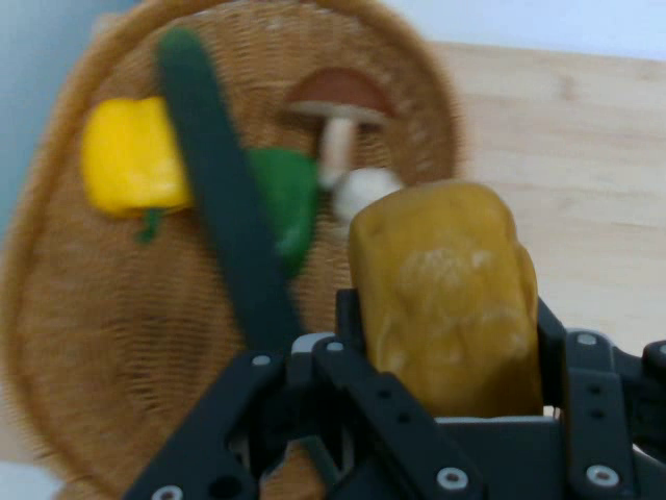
**Need depth of the yellow-brown potato at [445, 296] from the camera. [cm] Number only.**
15.4

**Find the depth of pixel [540, 259]. [cm] Number only.**
42.4

**Camera-to-pixel [586, 247] range? [cm] Number only.**
42.6

**In the actual world, pixel [540, 259] is how far from pixel [552, 367]? [cm] Number only.**
28.5

**what depth is pixel [377, 141] at
[cm] Number only.**
42.1

**From where this photo was taken, how far away is pixel [303, 130]? [cm] Number only.**
42.9

